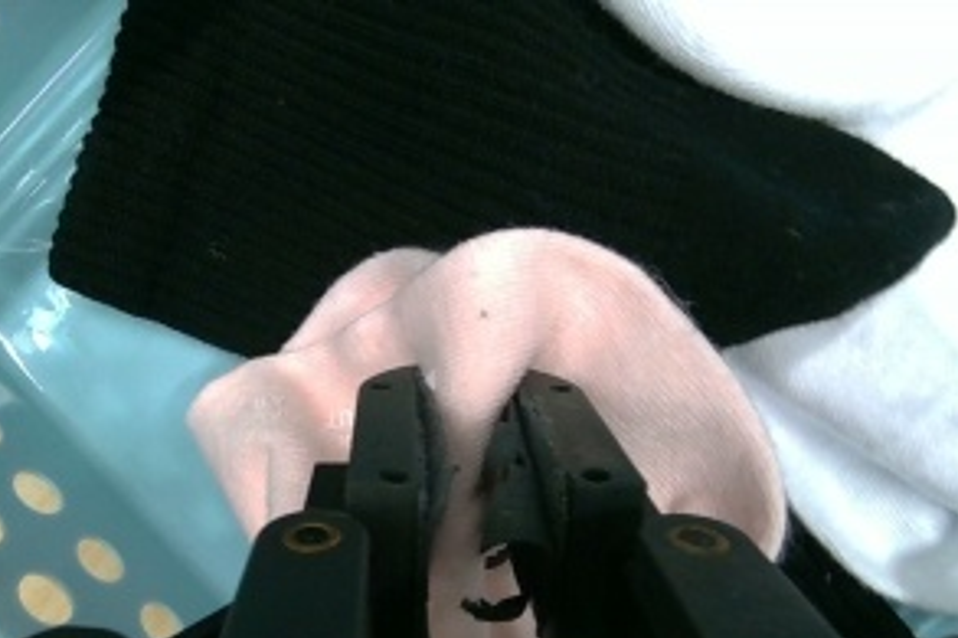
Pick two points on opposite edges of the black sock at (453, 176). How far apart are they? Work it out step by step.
Actual span ≈ 13.3 cm
Endpoints: (76, 176), (920, 176)
Apparent span = 920 - 76 = 844 px
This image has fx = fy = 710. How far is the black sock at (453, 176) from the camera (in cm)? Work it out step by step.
Depth = focal length · actual span / apparent span = 710 · 13.3 / 844 = 11.2 cm
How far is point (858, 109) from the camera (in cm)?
10.4
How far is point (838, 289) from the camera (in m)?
0.096
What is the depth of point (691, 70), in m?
0.103
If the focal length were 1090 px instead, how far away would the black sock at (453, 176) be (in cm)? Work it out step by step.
Depth = focal length · actual span / apparent span = 1090 · 13.3 / 844 = 17.2 cm
